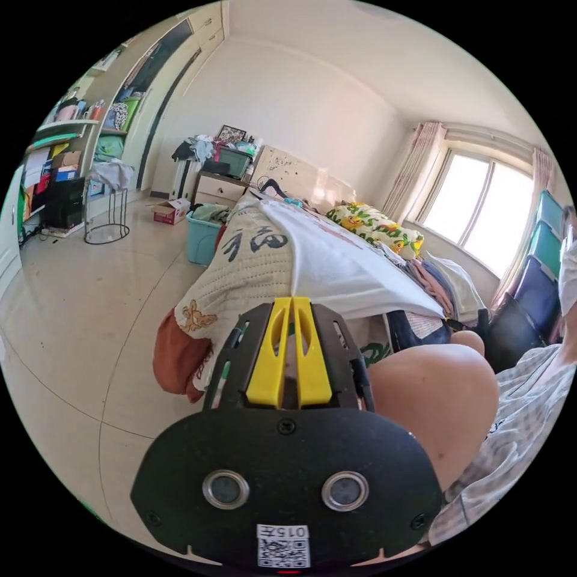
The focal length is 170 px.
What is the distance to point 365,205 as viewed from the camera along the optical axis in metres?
1.964

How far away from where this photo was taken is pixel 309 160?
219.4 centimetres

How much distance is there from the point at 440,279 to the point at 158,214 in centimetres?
228.2

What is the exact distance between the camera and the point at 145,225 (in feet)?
3.818

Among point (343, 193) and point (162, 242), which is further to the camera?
point (343, 193)

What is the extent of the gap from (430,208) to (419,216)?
23.9 centimetres

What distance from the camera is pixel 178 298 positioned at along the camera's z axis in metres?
0.737

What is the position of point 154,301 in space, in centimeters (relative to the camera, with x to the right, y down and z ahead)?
(-65.2, 3.7, 65.1)

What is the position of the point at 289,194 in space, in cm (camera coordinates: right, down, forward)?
(-1.2, -138.6, 211.9)

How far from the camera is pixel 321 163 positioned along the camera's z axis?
224.4cm

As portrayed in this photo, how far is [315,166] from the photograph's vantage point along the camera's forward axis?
2262 mm

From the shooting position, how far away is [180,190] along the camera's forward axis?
1.602m

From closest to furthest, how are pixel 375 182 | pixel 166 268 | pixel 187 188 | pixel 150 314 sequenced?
pixel 150 314 < pixel 166 268 < pixel 187 188 < pixel 375 182

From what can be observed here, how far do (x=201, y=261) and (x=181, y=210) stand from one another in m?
0.951

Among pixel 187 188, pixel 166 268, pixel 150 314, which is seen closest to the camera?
pixel 150 314

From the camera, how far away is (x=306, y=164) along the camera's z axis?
86.27 inches

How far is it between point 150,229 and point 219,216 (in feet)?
2.593

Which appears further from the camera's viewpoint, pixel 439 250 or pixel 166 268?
pixel 439 250

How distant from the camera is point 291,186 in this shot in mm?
2285

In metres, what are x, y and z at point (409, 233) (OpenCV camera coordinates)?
(1.317, -0.664, 1.514)

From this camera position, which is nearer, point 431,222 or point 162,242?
point 162,242

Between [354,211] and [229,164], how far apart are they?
1.681 metres

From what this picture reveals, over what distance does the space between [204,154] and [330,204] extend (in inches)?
81.33
